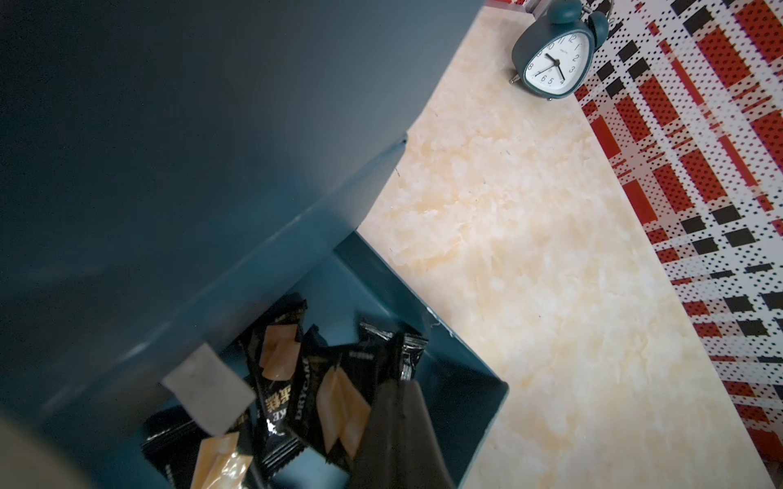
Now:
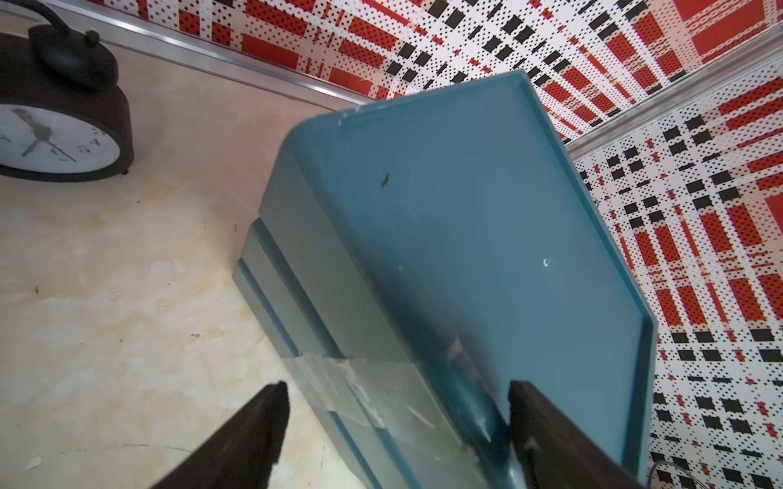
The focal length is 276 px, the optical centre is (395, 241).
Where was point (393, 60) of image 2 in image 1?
out of view
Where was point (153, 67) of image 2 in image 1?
out of view
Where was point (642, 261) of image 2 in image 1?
[717, 83]
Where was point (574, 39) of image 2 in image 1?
out of view
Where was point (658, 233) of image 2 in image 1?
[742, 21]
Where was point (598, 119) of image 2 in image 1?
out of view
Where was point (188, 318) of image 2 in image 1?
out of view
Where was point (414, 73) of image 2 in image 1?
out of view
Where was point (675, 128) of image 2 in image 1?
out of view
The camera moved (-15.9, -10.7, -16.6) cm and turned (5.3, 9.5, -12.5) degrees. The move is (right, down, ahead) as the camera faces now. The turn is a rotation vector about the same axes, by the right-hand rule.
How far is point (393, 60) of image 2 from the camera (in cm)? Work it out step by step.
Match in image 1: out of view, so can't triangulate
Depth by eye ≈ 41.9 cm
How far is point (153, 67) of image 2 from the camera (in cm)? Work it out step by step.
Match in image 1: out of view, so can't triangulate
Depth by eye ≈ 27.0 cm
